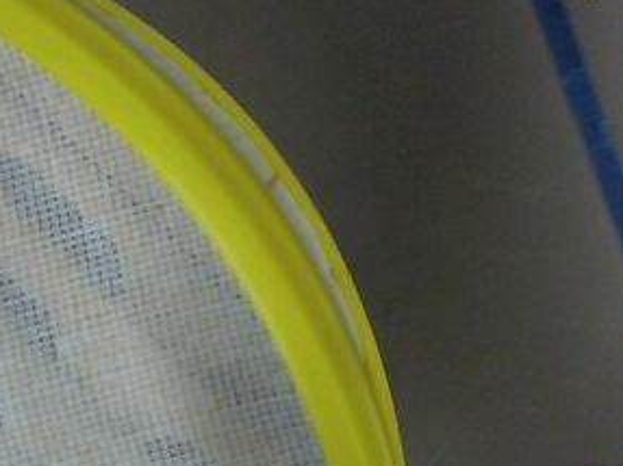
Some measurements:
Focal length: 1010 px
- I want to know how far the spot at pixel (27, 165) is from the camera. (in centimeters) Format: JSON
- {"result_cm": 16.0}
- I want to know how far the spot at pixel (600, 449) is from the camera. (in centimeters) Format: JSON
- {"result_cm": 33.9}
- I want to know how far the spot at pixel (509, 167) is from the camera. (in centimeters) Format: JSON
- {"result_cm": 33.3}
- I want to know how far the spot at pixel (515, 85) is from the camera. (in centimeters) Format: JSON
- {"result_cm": 33.2}
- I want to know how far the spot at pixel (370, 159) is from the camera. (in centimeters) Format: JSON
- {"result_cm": 32.8}
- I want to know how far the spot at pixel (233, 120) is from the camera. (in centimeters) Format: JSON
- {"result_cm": 13.1}
